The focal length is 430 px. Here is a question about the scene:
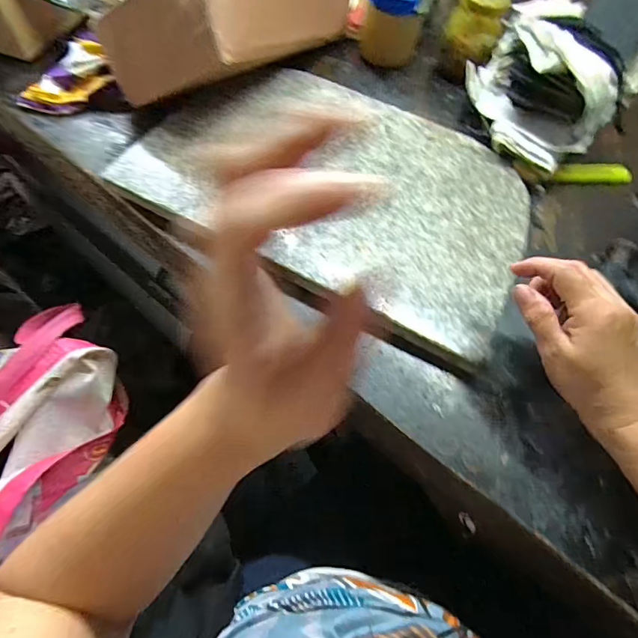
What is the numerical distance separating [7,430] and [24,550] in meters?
0.253

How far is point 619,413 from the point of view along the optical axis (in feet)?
0.960

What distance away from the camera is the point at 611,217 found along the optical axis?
482 mm

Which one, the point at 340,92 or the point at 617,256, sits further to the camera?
the point at 340,92

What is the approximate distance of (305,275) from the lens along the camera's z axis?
393 mm

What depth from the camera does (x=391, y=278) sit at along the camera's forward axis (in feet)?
1.308

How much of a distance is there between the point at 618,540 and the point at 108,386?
525 mm

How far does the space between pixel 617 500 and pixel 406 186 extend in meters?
0.333

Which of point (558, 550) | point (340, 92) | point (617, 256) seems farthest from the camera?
point (340, 92)

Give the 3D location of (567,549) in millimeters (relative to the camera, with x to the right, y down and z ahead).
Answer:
(179, 166, 313)

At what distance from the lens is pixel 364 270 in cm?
40.1

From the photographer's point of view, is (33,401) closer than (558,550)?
No

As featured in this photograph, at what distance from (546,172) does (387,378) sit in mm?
303

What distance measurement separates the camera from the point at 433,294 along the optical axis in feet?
1.289

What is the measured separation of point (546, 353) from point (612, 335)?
4.2cm

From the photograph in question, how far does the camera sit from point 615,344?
300 millimetres

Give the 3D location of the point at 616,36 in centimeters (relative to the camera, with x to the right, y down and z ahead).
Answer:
(34.9, -33.1, 50.7)

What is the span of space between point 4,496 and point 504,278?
0.536 meters

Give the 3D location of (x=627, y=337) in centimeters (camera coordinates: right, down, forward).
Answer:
(21.8, 1.3, 30.6)

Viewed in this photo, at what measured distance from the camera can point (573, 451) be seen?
0.349m

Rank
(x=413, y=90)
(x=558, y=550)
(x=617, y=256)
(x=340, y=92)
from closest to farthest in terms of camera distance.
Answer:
(x=558, y=550) → (x=617, y=256) → (x=340, y=92) → (x=413, y=90)

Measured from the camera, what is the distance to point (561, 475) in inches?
13.28
